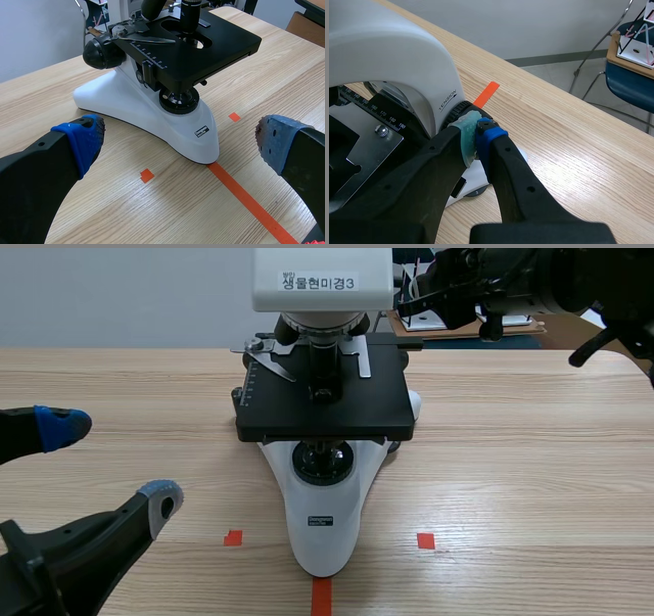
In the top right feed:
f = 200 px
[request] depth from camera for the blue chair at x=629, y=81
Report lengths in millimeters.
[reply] ~838 millimeters
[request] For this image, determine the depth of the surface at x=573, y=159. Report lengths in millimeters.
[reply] ~345 millimeters
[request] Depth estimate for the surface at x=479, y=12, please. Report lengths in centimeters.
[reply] ~98.5 centimeters
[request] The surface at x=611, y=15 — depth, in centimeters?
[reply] ~113.3 centimeters
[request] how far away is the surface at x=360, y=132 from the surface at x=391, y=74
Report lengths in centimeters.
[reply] ~6.8 centimeters
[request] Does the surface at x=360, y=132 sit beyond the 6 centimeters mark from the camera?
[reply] yes
